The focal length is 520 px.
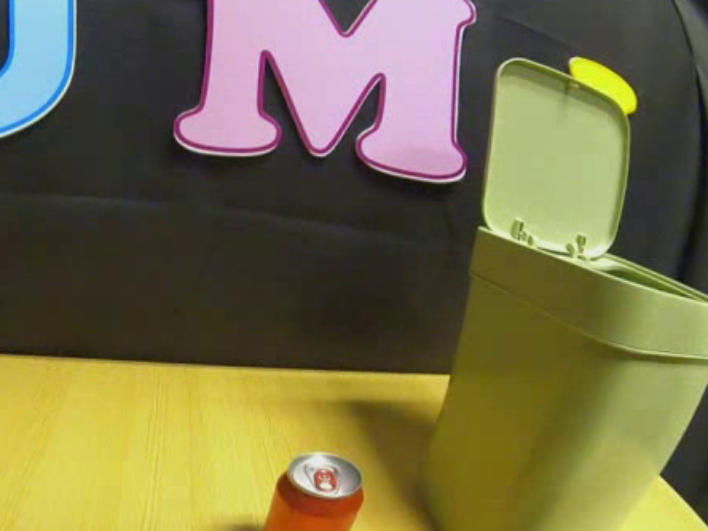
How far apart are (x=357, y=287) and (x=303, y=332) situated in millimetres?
101

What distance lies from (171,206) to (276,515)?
1.326 ft

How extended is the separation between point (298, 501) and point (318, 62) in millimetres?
506

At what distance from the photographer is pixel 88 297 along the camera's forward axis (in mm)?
566

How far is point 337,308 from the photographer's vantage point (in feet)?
2.240

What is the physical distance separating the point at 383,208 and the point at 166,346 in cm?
35.0

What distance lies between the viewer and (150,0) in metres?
0.479

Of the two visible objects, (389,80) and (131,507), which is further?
(389,80)

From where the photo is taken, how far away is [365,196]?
0.635 metres

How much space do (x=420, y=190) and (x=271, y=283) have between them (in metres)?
0.236

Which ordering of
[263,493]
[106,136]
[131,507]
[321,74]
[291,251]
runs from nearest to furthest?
[131,507] → [263,493] → [106,136] → [321,74] → [291,251]

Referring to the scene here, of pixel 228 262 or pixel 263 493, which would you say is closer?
pixel 263 493

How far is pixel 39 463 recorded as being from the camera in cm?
37.6

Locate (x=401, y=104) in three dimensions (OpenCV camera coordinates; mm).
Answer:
(77, -219, 609)

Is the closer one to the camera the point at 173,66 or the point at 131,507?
the point at 131,507

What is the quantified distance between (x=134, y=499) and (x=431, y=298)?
1.559ft

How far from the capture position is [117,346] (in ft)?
1.998

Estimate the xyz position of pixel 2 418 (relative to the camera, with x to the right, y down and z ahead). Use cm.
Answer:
(-37.0, 18.5, 42.7)

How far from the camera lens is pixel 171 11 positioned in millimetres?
491

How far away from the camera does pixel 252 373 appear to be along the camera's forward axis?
696 mm

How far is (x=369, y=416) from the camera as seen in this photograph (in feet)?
2.109

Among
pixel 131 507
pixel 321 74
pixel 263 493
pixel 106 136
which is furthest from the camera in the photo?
pixel 321 74

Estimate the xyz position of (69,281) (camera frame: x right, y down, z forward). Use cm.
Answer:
(-34.1, 1.5, 55.0)
